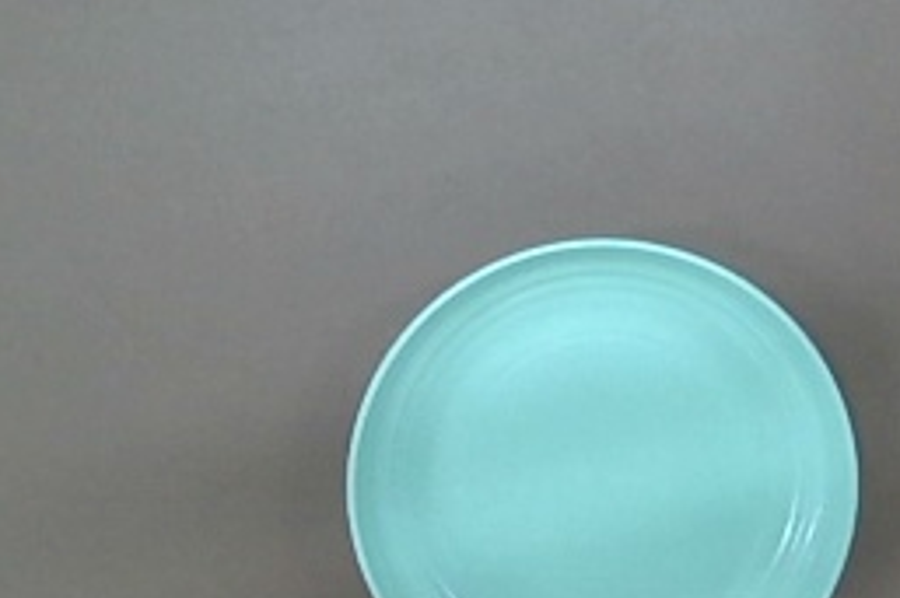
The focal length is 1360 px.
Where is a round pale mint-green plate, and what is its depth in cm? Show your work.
Position in the image: (604, 456)
Edge pixels: (348, 487), (856, 487)
Size in pixels = 856 - 348 = 508 px
Real size ≈ 19.7 cm
Distance from the camera = focal length · real size / size in pixels = 1360 · 19.7 / 508 = 52.7 cm
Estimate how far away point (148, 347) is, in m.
0.537
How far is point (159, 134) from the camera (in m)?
0.522
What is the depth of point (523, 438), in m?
0.544
